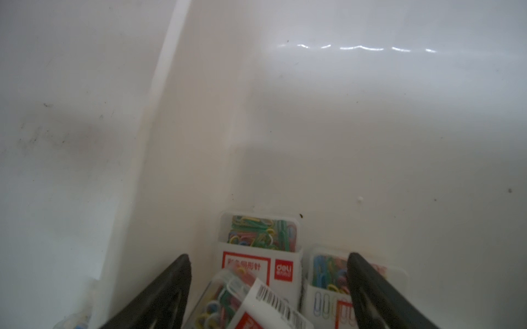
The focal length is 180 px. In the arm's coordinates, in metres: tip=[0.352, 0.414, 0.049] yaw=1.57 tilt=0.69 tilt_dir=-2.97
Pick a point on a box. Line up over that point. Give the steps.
Box: at (275, 265)
Going straight down, the gripper lands at: (270, 261)
Offset right in the picture ~ 0.003 m
Offset up in the picture ~ -0.002 m
Picture right, in the arm's axes = (cos(yaw), sin(yaw)) = (cos(1.57), sin(1.57)) = (0.001, 1.000)
Picture up, in the arm's axes = (-sin(yaw), cos(yaw)) = (-1.000, 0.001)
Move = offset right * picture right + offset up * picture up = 0.003 * (0.001, 1.000) + (-0.002) * (-1.000, 0.001) = (0.002, 0.003) m
Target = tip + move = (0.352, 0.414) + (0.002, 0.003) = (0.354, 0.417) m
Length of the move = sqrt(0.002**2 + 0.003**2) = 0.004 m
Lined up already (within 0.02 m)? 0.004 < 0.02, so yes
